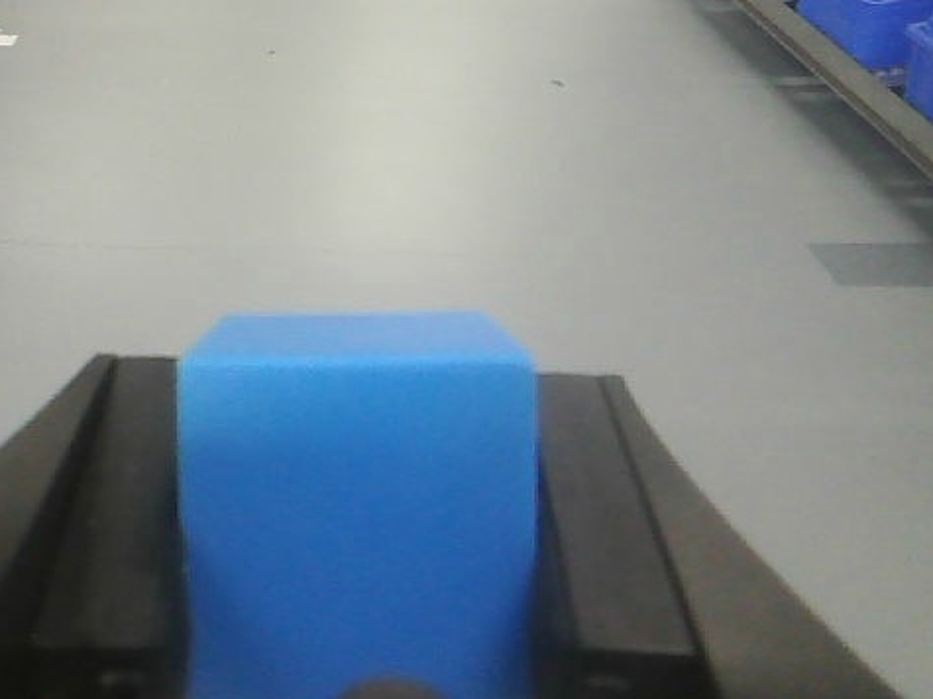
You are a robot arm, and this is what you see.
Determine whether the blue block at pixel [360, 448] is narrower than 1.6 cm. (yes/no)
no

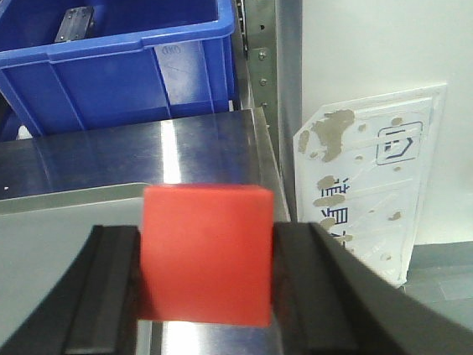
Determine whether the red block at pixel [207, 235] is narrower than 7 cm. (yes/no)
yes

